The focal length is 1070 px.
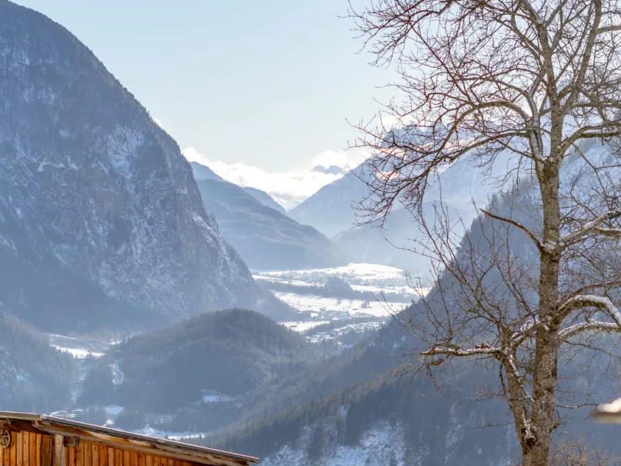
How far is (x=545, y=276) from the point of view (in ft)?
45.6

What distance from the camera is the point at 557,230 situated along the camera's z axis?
1393cm

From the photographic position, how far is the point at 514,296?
47.9ft

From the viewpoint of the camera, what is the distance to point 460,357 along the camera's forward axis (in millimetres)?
14417

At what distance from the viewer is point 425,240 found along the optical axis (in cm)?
1593

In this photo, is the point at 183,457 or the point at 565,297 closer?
the point at 565,297

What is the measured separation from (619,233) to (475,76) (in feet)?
8.79

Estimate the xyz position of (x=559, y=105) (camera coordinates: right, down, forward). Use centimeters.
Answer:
(321, -166, 1396)

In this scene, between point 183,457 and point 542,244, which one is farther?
point 183,457

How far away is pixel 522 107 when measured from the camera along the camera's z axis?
1433cm

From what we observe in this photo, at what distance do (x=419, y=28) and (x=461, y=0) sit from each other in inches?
25.1

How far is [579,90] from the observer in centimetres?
1365

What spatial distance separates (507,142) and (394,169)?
1792mm

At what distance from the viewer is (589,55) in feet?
45.0

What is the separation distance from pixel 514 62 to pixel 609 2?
4.53 ft

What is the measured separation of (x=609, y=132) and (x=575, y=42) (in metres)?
1.26

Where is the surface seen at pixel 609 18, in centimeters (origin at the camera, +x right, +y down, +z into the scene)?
(385, -278, 1392)

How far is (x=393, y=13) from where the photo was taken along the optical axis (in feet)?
44.8

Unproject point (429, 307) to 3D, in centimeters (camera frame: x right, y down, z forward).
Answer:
(155, 97, 1412)

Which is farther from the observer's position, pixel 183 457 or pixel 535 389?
pixel 183 457

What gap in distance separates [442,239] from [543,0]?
3.42m
